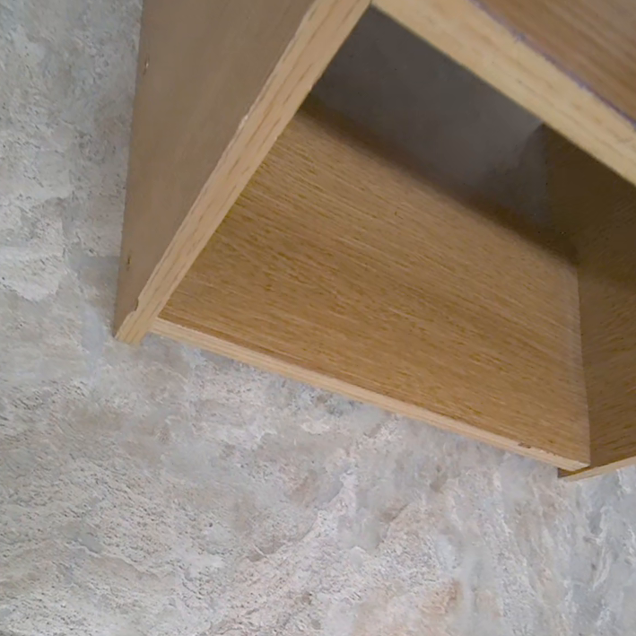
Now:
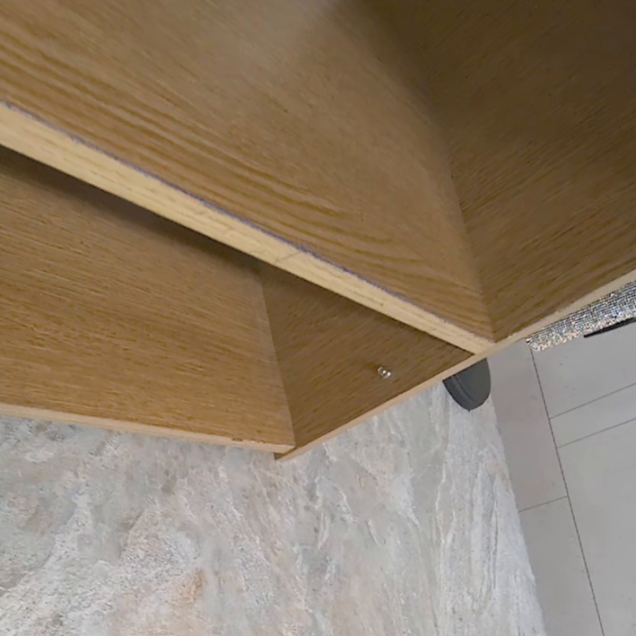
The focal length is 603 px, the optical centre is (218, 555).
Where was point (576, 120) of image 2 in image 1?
out of view
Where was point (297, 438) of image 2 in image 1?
[594, 456]
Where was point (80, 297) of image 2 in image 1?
[384, 268]
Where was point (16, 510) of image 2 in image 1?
[286, 478]
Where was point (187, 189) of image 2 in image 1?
[617, 108]
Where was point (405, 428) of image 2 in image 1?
out of view
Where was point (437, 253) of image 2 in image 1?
out of view
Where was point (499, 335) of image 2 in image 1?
out of view
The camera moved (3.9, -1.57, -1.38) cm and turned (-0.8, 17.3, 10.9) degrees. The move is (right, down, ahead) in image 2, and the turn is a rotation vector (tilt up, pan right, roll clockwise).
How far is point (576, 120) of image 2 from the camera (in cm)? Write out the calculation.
Match in image 1: out of view, so can't triangulate
Depth ~ 29.3 cm
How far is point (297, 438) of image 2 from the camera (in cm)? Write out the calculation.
Match in image 1: (594, 456)
Lens distortion: small, but non-square pixels can throw off triangulation
Depth ~ 43.3 cm
